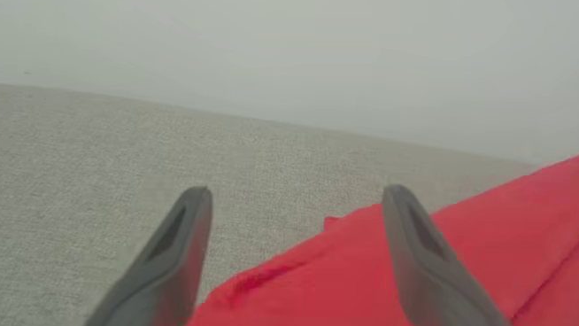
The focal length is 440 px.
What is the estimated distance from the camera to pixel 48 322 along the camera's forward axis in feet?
0.688

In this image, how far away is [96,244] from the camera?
25.5 cm

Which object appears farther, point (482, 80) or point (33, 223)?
point (482, 80)

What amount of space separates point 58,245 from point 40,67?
45.1cm

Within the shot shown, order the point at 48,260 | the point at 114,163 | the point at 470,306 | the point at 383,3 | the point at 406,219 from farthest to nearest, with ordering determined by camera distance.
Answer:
1. the point at 383,3
2. the point at 114,163
3. the point at 48,260
4. the point at 406,219
5. the point at 470,306

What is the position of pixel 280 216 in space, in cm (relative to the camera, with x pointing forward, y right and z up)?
(29.6, -0.7, -3.6)

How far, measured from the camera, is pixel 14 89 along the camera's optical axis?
435 mm

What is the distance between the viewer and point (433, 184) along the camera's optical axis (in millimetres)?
361

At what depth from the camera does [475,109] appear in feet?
1.967

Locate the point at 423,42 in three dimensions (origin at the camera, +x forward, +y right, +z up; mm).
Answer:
(558, 174, 157)

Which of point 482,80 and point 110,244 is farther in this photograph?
point 482,80

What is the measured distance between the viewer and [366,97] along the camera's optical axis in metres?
0.599

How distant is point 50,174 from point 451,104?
0.496 m

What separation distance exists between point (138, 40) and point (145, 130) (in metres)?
0.245

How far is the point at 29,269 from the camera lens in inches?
9.23

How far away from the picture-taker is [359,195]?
33.3 centimetres

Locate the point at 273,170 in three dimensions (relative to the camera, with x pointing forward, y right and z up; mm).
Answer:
(348, -13, -6)

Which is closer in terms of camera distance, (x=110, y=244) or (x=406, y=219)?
(x=406, y=219)

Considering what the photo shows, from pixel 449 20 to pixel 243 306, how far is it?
1.518 feet

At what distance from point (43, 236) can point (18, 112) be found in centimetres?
18.8

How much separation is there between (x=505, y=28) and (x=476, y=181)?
0.274 m

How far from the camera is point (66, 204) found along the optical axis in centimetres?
28.2

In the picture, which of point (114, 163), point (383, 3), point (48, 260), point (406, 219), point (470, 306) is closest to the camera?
point (470, 306)
